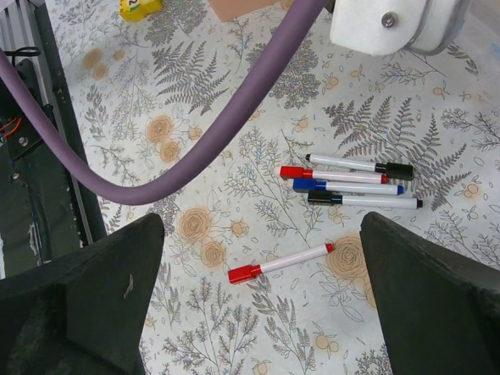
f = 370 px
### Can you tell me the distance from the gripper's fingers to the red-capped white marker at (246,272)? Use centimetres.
22.0cm

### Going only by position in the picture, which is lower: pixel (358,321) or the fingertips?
pixel (358,321)

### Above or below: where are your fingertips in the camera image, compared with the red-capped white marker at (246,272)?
above

